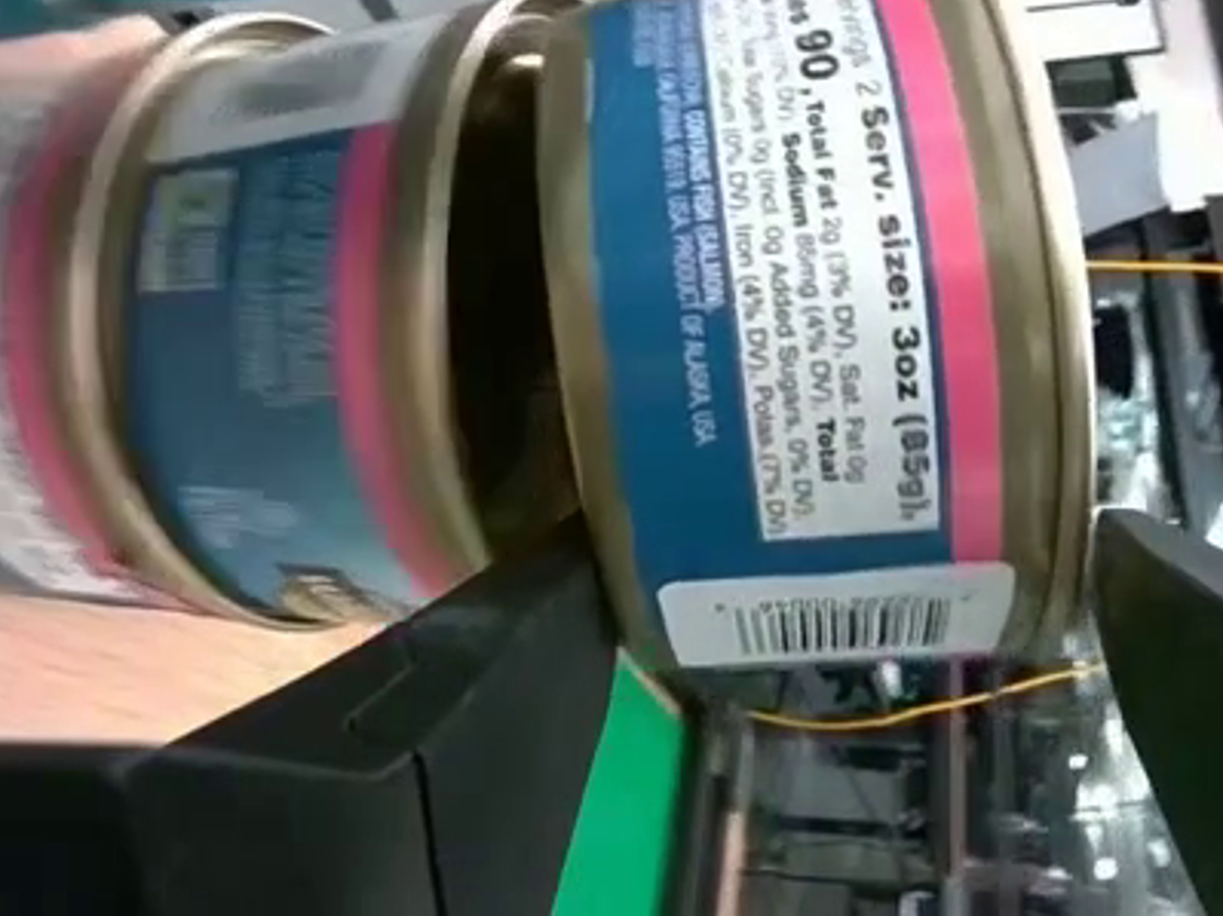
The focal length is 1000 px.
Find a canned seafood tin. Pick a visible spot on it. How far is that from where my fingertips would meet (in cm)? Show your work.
Where the fingertips would meet: pixel (830, 548), depth: about 11.0 cm
Canned seafood tin: pixel (813, 258), depth: about 9.0 cm
Forward = object depth - fingertip depth = 9.0 - 11.0 = -2.0 cm
Right of the fingertips: about -0.3 cm
Down from the fingertips: about -2.9 cm
Distance = sqrt(forward^2 + right^2 + down^2) = sqrt((-2.0)^2 + (-0.3)^2 + (-2.9)^2) = 3.5 cm
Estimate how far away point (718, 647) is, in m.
0.101
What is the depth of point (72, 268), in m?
0.104
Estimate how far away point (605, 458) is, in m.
0.092
